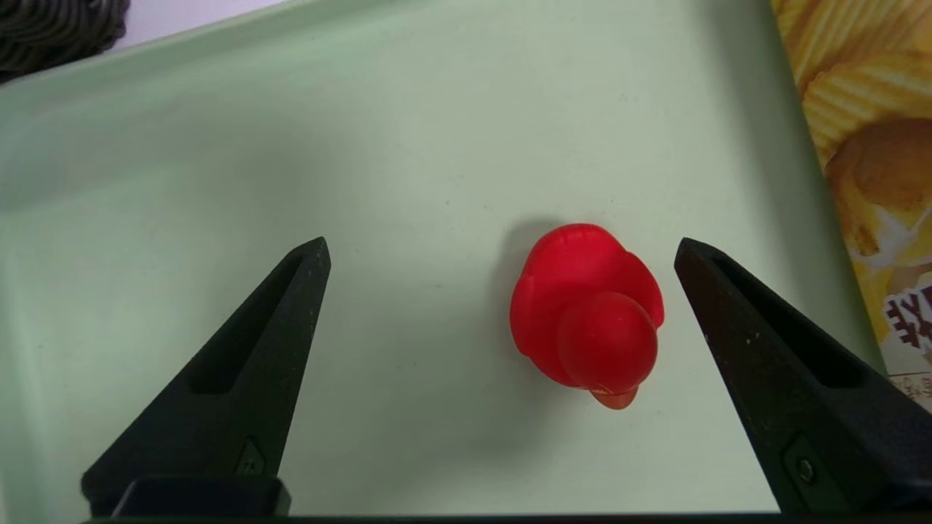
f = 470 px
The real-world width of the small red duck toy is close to 4.3 centimeters.
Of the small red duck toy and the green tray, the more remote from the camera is the green tray.
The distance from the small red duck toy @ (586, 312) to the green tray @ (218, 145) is 14.4 centimeters.
